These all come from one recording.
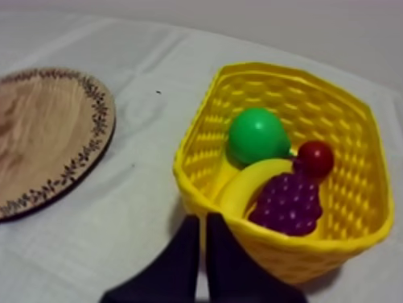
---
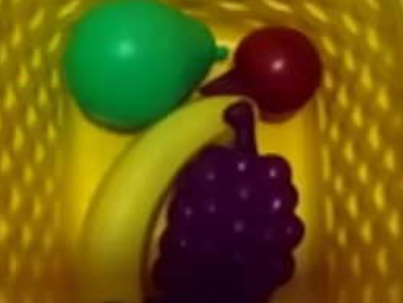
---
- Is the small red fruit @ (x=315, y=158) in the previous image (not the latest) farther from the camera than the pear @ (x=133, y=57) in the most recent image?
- Yes.
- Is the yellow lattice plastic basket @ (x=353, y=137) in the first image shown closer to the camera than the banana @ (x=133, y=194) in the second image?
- No.
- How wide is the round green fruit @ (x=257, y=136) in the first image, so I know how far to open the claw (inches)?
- 2.6 inches.
